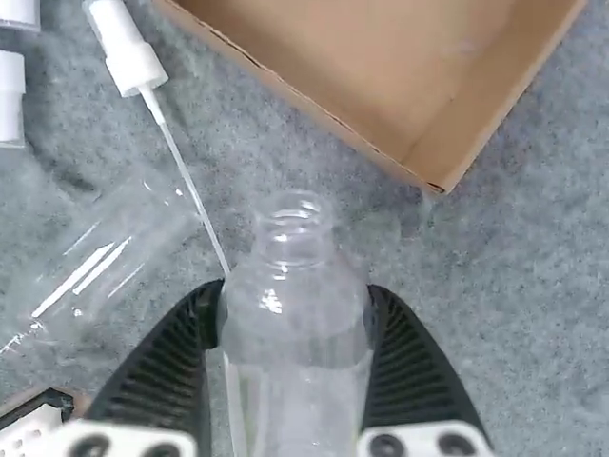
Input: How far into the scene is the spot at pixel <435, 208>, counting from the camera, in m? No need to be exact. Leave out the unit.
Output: 0.25
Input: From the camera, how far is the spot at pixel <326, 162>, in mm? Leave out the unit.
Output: 233
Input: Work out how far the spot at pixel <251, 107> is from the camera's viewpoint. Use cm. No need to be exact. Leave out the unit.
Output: 22
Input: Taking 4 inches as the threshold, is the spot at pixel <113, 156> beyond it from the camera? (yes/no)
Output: yes
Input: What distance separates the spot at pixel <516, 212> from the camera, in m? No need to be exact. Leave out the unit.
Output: 0.26
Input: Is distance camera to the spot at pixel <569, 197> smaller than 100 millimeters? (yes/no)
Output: no
